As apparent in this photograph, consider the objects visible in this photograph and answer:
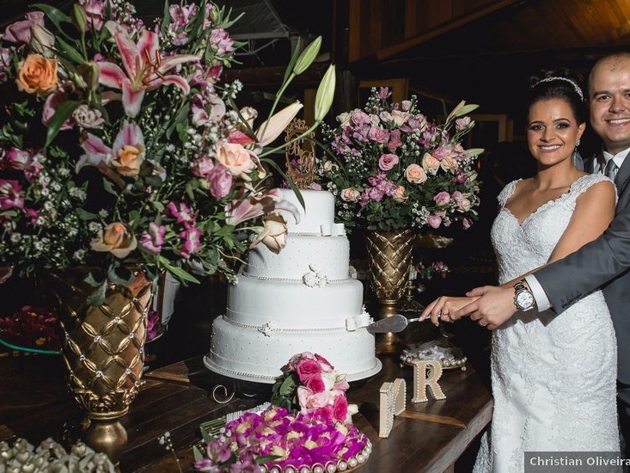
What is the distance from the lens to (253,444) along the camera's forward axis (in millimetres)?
1379

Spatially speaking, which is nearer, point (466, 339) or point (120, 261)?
point (120, 261)

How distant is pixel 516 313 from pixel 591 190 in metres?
0.49

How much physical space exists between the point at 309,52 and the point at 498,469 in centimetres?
162

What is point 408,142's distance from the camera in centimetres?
281

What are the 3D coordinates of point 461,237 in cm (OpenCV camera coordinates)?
(178, 2, 792)

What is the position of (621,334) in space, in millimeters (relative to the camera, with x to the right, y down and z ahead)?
(1073, 344, 2292)

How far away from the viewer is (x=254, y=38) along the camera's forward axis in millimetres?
5915

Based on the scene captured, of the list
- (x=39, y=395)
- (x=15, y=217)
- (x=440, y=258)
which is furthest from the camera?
(x=440, y=258)

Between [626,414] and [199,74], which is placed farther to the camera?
[626,414]

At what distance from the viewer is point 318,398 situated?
161cm

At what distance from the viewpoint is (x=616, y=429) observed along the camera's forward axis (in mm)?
2288

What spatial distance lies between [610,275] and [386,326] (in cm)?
76

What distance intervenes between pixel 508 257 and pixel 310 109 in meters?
4.62

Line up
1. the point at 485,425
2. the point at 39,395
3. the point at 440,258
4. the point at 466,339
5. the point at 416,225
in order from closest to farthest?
the point at 485,425 < the point at 416,225 < the point at 466,339 < the point at 39,395 < the point at 440,258

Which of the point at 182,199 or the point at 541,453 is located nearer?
the point at 182,199

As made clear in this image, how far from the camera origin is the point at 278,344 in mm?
2050

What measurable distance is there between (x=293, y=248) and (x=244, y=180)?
74 centimetres

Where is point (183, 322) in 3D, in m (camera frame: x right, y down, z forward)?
(-1.01, 0.66, 5.01)

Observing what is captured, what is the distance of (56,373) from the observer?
3917 mm

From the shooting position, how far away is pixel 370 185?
9.28 ft

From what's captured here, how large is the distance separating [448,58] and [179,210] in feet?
17.0

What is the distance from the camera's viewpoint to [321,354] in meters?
2.08
